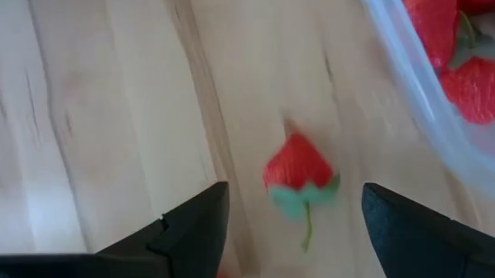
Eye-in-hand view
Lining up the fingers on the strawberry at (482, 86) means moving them 7.8 centimetres to the right and 3.7 centimetres up.
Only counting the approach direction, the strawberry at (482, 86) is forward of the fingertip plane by 2.5 centimetres.
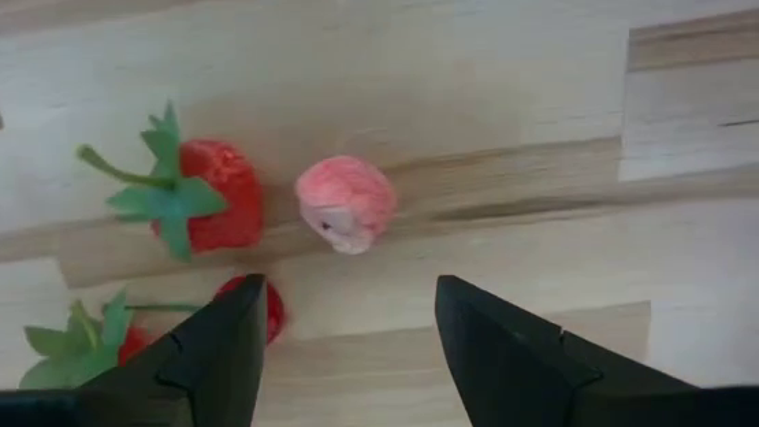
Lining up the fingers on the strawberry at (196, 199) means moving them 4.2 centimetres to the left and 2.1 centimetres up.
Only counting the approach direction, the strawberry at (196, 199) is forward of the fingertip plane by 1.1 centimetres.
